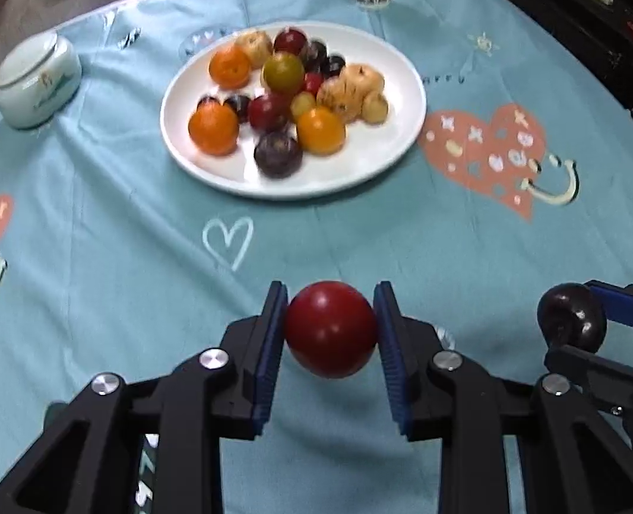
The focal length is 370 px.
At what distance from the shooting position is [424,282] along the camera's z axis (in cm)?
26.4

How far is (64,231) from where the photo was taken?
28.4cm

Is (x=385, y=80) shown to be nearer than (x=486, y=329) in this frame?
No

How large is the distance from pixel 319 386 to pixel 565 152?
0.330 m

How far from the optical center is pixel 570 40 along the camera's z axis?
75.0 centimetres

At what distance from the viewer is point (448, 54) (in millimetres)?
373

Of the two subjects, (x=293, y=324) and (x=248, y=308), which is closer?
(x=293, y=324)

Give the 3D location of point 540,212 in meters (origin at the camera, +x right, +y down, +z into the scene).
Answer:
(0.203, -0.034, 0.285)

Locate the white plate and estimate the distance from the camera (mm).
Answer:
[369,146], 311 mm

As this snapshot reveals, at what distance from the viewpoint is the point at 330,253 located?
27.4 centimetres

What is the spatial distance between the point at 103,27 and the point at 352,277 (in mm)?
572

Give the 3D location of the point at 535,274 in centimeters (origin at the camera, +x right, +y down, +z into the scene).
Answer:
(17.8, 2.1, 26.2)

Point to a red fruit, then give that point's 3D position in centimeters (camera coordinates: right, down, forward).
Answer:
[331, 329], at (0.4, 2.2, 10.7)

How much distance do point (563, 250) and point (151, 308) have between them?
34.3 cm

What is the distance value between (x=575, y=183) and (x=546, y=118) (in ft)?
0.289

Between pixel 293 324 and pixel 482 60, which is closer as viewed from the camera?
pixel 293 324

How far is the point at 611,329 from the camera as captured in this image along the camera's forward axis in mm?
233

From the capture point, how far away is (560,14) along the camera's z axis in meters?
0.730

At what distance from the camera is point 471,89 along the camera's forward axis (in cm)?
34.4
